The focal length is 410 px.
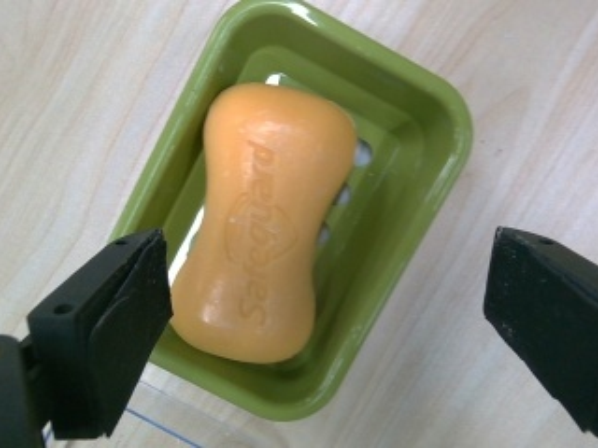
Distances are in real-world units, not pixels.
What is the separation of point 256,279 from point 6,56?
0.135 m

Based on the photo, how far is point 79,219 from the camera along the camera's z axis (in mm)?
163

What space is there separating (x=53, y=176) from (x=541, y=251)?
17.0 cm

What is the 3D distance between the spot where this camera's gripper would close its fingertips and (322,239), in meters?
0.045

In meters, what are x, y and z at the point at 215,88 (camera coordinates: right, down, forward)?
(-0.028, -0.046, 0.137)

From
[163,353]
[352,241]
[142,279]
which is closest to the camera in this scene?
[142,279]

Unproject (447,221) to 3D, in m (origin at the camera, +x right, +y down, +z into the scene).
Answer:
(0.061, -0.001, 0.169)

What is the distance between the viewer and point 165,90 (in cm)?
16.0

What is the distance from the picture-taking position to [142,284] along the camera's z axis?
0.079 m

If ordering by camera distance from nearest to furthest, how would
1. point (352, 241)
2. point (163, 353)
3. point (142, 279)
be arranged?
1. point (142, 279)
2. point (163, 353)
3. point (352, 241)

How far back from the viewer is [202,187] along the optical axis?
5.99 inches

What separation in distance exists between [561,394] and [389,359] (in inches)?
4.04

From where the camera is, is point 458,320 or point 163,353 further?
point 458,320

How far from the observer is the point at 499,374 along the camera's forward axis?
0.583ft

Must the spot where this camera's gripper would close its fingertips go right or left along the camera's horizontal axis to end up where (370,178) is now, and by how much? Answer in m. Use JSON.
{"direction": "right", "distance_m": 0.021}

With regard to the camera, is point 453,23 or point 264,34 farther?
point 453,23

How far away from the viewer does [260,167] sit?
123 millimetres

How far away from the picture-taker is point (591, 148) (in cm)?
16.9

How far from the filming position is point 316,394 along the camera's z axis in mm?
136

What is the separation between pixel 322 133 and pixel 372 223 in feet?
0.142

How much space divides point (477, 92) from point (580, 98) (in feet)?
0.140

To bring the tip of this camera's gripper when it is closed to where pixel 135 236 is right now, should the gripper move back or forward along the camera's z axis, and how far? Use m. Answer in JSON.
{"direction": "back", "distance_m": 0.029}

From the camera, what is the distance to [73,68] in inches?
6.17

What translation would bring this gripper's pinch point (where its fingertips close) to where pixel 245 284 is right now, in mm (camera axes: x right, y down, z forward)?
(-23, 11, 12)

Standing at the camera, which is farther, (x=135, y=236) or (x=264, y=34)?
(x=264, y=34)

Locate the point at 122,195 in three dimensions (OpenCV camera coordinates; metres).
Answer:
(-0.072, -0.012, 0.163)

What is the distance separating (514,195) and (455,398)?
0.298 ft
